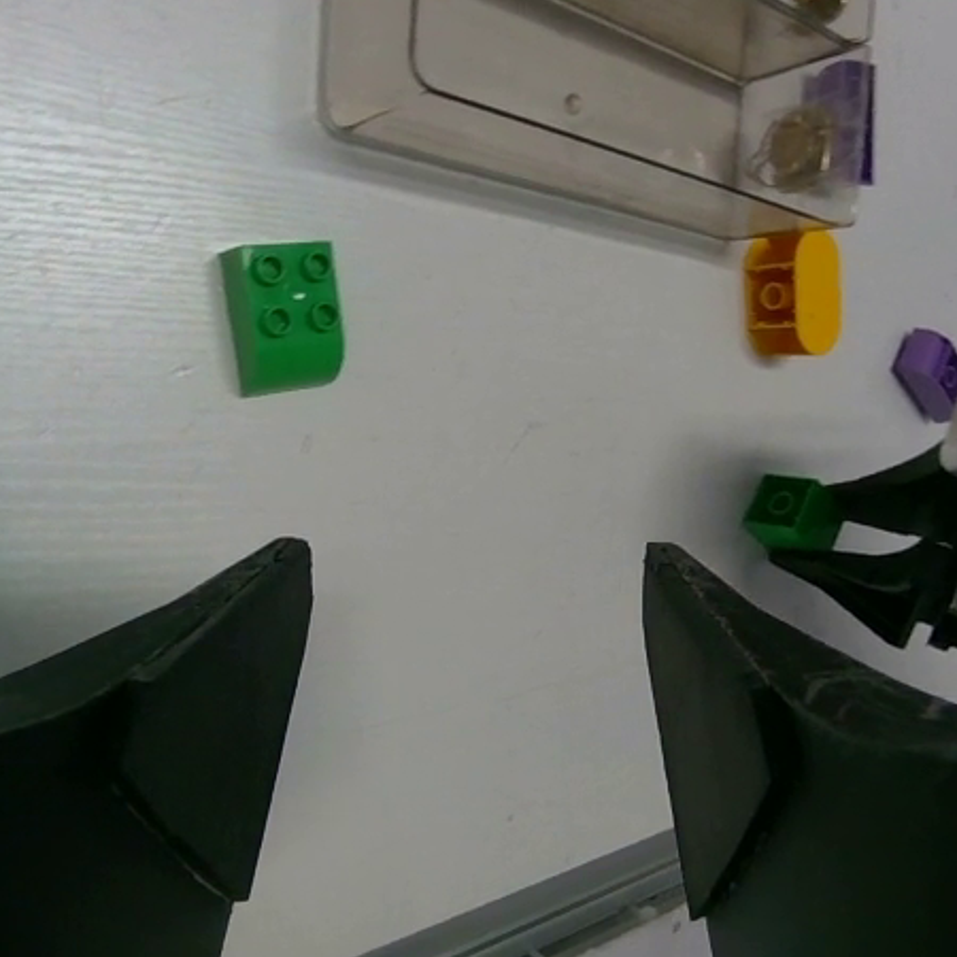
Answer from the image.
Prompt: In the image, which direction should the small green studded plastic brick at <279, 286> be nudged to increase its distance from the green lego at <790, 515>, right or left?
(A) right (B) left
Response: (B)

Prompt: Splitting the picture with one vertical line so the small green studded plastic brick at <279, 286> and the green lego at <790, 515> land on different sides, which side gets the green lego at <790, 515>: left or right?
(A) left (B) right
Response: (B)

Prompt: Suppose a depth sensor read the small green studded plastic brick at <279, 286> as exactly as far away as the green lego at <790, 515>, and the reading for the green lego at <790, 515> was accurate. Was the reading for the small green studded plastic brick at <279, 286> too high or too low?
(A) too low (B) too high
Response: (B)

